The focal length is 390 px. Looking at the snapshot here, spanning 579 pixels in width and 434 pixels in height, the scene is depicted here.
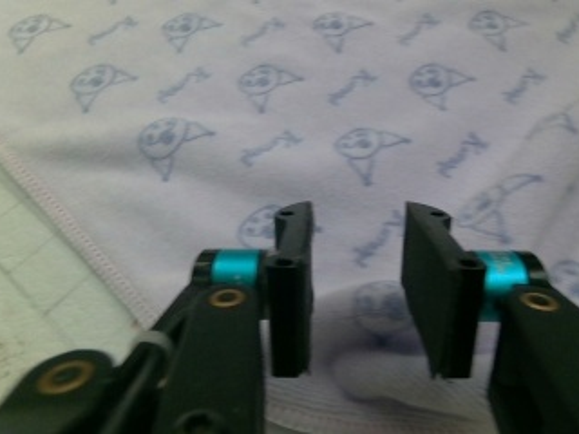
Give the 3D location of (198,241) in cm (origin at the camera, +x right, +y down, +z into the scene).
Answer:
(-3.3, 0.9, 14.8)

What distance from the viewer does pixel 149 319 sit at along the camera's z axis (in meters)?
0.135

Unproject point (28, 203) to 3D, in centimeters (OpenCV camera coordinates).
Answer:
(-10.3, -0.5, 16.3)

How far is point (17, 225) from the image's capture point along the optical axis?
0.159 m

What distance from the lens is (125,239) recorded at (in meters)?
0.152

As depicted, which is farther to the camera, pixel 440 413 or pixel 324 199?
pixel 324 199

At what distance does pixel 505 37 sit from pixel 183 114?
16.6 cm

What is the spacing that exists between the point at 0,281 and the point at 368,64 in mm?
177

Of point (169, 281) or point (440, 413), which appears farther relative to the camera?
point (169, 281)

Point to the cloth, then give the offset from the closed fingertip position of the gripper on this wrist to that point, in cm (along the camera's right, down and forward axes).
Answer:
[344, 89], offset (0.7, -6.7, 7.0)

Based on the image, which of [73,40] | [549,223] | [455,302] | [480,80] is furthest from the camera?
[73,40]

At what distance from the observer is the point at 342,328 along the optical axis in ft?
0.359

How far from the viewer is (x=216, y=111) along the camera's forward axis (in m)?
0.181

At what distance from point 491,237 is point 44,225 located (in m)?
0.163

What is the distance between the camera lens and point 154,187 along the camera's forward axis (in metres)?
0.163

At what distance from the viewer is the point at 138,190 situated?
163 mm

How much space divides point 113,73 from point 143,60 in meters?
0.016

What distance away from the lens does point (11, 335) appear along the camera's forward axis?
0.450ft
